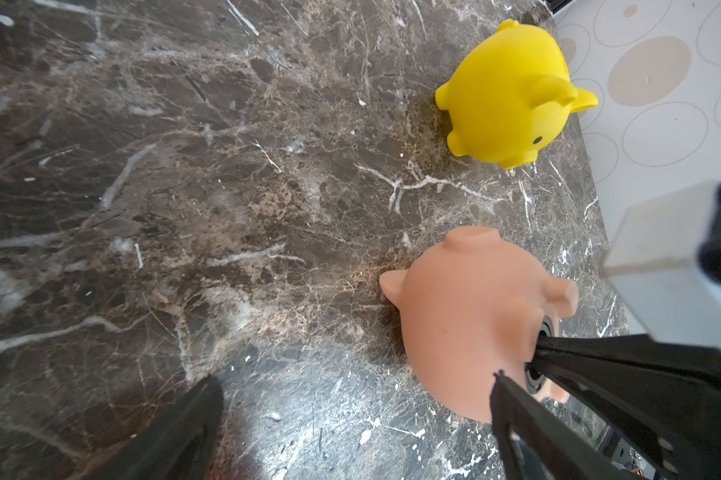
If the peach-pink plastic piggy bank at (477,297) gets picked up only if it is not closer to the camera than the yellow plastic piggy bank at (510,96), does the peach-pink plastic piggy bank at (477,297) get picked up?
no

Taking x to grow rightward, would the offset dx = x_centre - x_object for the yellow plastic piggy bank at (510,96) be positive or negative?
negative

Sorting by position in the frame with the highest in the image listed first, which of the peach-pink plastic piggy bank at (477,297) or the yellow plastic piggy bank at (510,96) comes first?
the yellow plastic piggy bank

